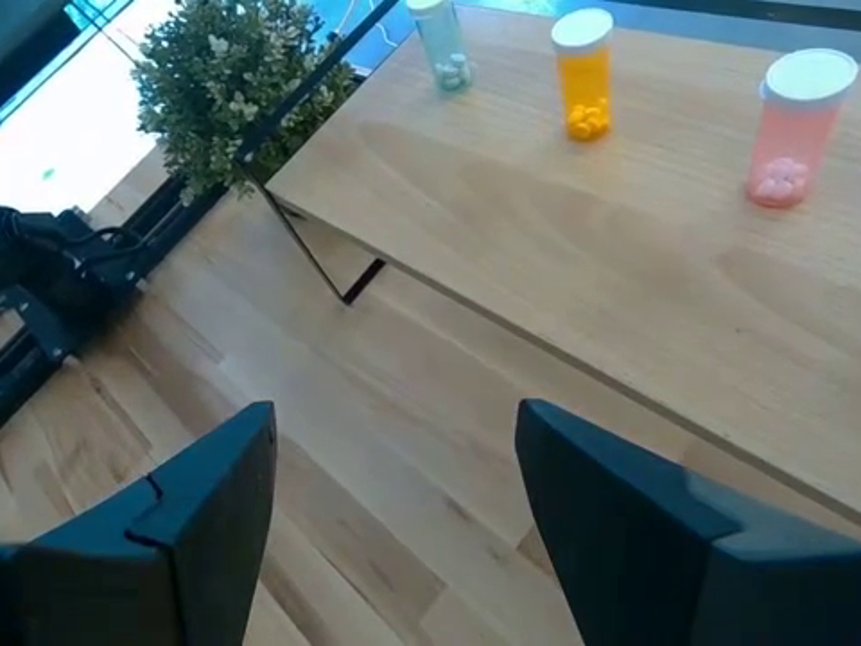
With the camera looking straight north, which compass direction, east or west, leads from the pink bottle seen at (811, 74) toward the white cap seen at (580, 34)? west
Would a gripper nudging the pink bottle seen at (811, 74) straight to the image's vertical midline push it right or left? left
